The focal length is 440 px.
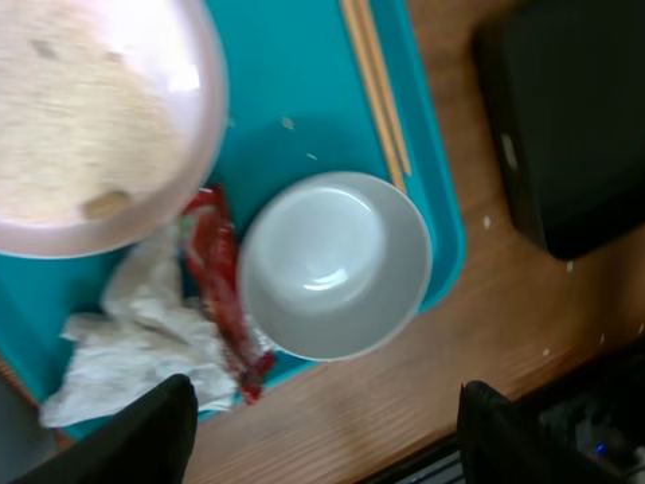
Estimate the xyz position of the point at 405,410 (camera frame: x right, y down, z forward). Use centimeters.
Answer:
(7.1, 14.5, 37.3)

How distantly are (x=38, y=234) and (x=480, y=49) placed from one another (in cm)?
29.9

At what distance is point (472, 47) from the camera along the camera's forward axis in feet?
0.974

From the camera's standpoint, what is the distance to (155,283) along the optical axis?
249 mm

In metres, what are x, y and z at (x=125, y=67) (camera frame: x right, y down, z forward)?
(-0.108, -0.096, 0.241)

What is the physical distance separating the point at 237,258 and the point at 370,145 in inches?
4.58

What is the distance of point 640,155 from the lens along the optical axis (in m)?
0.358

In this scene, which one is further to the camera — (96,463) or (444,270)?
(444,270)

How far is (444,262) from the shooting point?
1.077 ft

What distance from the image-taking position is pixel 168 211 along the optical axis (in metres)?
0.258

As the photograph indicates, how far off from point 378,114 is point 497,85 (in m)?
0.081

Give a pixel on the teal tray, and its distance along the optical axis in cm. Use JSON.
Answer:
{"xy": [300, 93], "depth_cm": 27.5}

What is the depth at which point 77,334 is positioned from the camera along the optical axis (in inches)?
10.06

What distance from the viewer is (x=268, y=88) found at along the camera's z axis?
269mm

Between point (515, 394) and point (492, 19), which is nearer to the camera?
point (492, 19)

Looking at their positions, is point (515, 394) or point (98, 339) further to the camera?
point (515, 394)

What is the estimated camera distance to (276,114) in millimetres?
275

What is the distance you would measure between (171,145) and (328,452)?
0.273 meters
